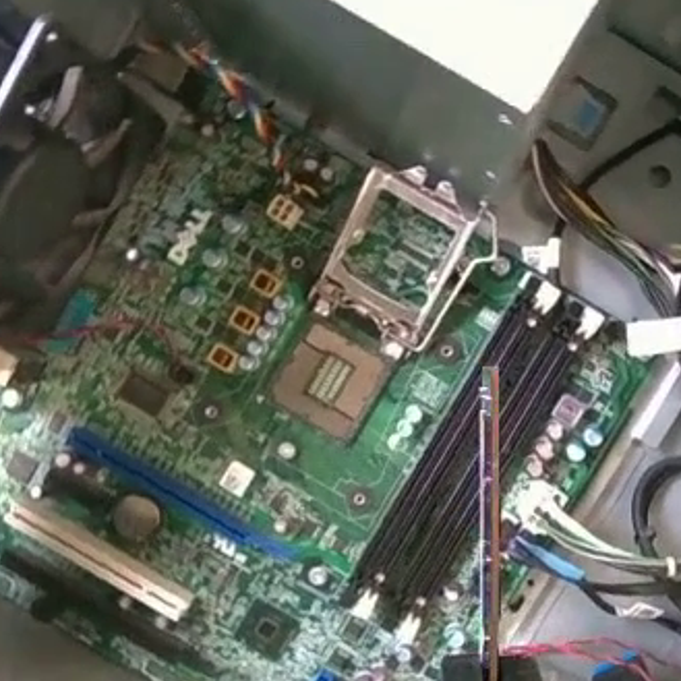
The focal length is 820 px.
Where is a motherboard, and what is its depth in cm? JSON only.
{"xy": [222, 487], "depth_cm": 36.1}
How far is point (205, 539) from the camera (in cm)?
36.3
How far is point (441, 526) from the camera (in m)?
0.356
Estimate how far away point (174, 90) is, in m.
0.322
